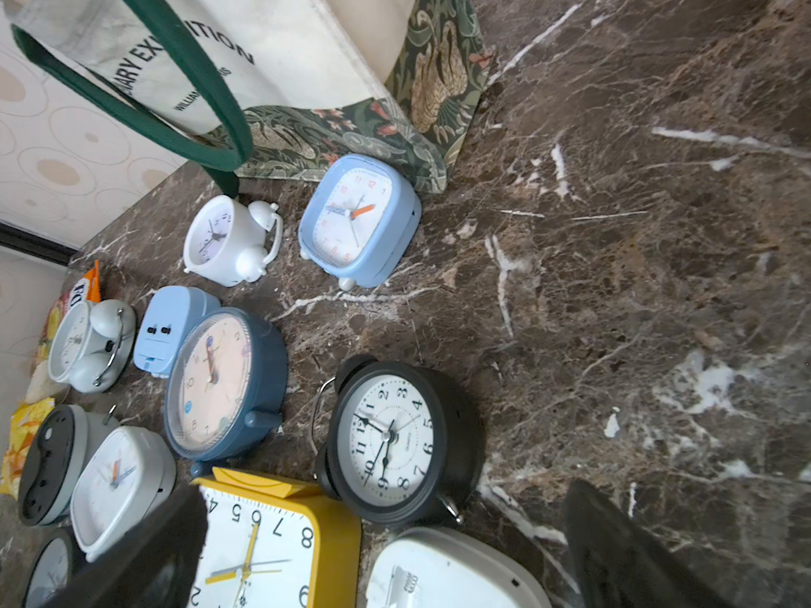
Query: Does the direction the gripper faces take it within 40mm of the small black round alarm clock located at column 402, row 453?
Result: No.
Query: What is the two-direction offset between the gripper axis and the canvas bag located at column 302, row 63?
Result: Left 50mm, then up 102mm.
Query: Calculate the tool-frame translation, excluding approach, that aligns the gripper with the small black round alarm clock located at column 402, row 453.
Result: Right 10mm, then down 80mm.
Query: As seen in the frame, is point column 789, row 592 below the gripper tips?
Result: Yes.
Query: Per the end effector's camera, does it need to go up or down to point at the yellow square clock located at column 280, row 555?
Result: Down.
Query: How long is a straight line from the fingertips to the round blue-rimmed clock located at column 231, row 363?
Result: Approx. 269mm.
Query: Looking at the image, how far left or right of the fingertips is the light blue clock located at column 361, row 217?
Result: Left 19mm.
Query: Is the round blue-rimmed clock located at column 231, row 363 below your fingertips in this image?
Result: No.
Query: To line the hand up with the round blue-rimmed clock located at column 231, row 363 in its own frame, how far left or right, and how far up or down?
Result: Left 135mm, then down 113mm.
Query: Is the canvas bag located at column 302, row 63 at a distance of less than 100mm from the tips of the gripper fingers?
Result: No.
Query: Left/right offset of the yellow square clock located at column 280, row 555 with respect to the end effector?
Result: Left 69mm.
